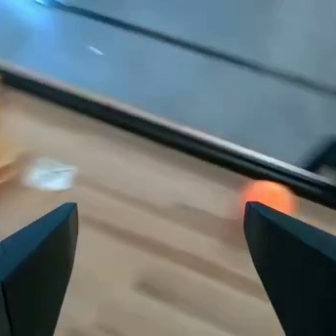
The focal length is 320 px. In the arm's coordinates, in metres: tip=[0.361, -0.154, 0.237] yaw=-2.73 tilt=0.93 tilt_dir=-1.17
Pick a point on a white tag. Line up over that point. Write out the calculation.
White tag: pixel (49, 175)
Spot straight below the gripper: (141, 313)
Gap right in the image: about -0.111 m
Gap up in the image: about 0.155 m
Image right, in the arm's axes = (cos(yaw), sin(yaw)) = (cos(-2.73), sin(-2.73)) = (-0.916, -0.400)
Image up, in the arm's axes = (-sin(yaw), cos(yaw)) = (0.400, -0.916)
Move = gap right * image right + gap up * image up = -0.111 * (-0.916, -0.400) + 0.155 * (0.400, -0.916) = (0.164, -0.098) m
New position = tip + move = (0.361, -0.154) + (0.164, -0.098) = (0.525, -0.252) m
Length of the move = sqrt(0.164^2 + (-0.098)^2) = 0.191 m
Lined up already (within 0.02 m)? 0.191 >= 0.02, so no
